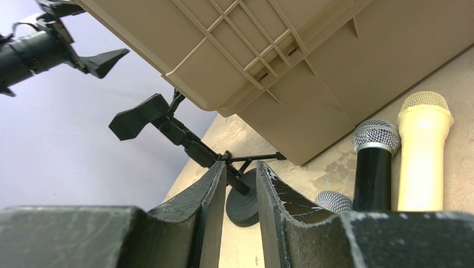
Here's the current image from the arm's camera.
### A pointer held at the small tripod at (x=153, y=111) should indicate the microphone at (x=425, y=117). Which way in the image does it aim horizontally, right or left?
right

### If the microphone at (x=425, y=117) had been mistakenly moved to exactly where the small tripod at (x=153, y=111) is, which way would it need to go back in the image, right or left?
right

